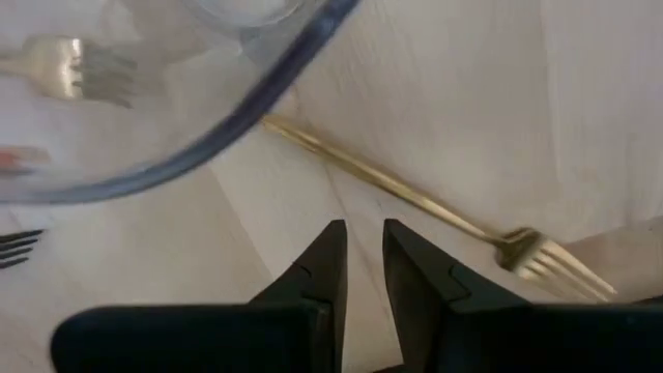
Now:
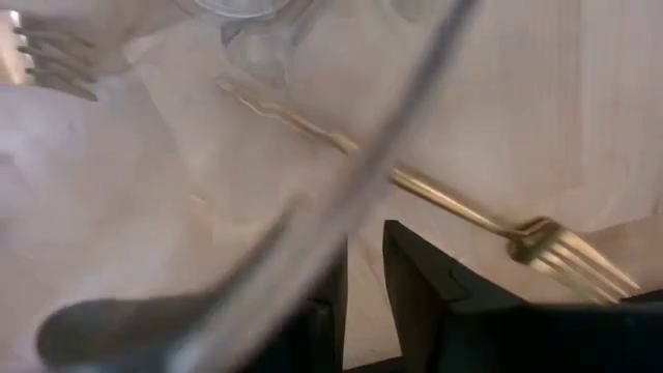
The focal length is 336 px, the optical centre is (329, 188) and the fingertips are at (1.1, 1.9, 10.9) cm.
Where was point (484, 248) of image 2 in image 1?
[473, 255]
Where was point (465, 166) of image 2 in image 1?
[454, 178]
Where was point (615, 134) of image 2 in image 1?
[585, 152]
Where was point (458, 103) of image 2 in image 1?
[443, 121]
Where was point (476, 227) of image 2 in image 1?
[465, 234]
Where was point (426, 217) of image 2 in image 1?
[419, 224]
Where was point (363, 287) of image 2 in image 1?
[360, 293]
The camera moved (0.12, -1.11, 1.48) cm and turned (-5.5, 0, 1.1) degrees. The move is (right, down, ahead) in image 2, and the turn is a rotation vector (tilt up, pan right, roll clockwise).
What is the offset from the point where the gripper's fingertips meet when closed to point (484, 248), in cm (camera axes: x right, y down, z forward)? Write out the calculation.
Match in image 1: (473, 255)
Lens distortion: small
With the camera's turn undone = (473, 255) rotated by (5.5, 0, -1.1) degrees = (472, 219)
Parallax in y = 219 - 248 = -29 px
Pixels from centre = 219 - 188 = 31 px
Depth = (focal length · move down - pixels from centre · move ahead) / parallax = (336 · (-1.11) - 31 · 1.48) / (-29) = (-372.96 - 45.88) / (-29) = -418.84 / (-29) = 14.4 cm
Right of the camera = (x - centre x) · depth / focal length = (484 - 329) · 14.4 / 336 = 6.6 cm
Down from the camera = (y - centre y) · depth / focal length = (248 - 188) · 14.4 / 336 = 2.6 cm
Offset = (right, down, depth) - fingertips = (6.6, 2.6, 14.4) - (1.1, 1.9, 10.9) = (5.5, 0.7, 3.5) cm
Between the fingers? no
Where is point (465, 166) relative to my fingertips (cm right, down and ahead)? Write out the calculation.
Match in image 1: (454, 178)
Lens distortion: small
With the camera's turn undone = (454, 178) rotated by (5.5, 0, -1.1) degrees = (454, 143)
Parallax in y = 143 - 166 = -23 px
Pixels from centre = 143 - 188 = -45 px
Depth = (focal length · move down - pixels from centre · move ahead) / parallax = (336 · (-1.11) - (-45) · 1.48) / (-23) = (-372.96 - (-66.6)) / (-23) = -306.36 / (-23) = 13.3 cm
Right of the camera = (x - centre x) · depth / focal length = (465 - 329) · 13.3 / 336 = 5.4 cm
Down from the camera = (y - centre y) · depth / focal length = (166 - 188) · 13.3 / 336 = -0.9 cm
Offset = (right, down, depth) - fingertips = (5.4, -0.9, 13.3) - (1.1, 1.9, 10.9) = (4.3, -2.8, 2.4) cm
Between the fingers? no
